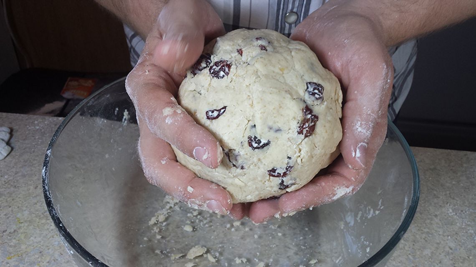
Estimate the distance that separates the spot at pixel (235,113) and the orange box at (78,88). I need it in centimeters. Leave out the unit.
Answer:
71.9
What is the depth value of the scone dough (centimeters)? Leave out the unit.
Answer:
51.2
If I'm looking through this camera, how far away is the spot at pixel (235,113) (centimeters)? Leave out the unit.
Answer:
51.8
What's the camera-distance offset of the orange box at (78,88) beyond the bowl rim at (98,262) (centimeters)? Leave out the unit.
Answer:
70.2
